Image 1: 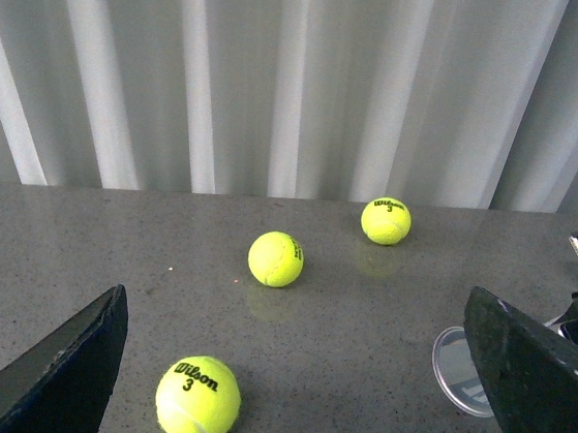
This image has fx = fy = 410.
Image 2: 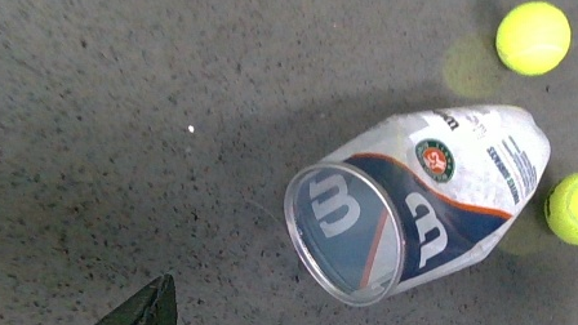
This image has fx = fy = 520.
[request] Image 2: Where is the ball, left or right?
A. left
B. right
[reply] B.
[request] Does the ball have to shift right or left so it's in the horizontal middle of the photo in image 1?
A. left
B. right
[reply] B.
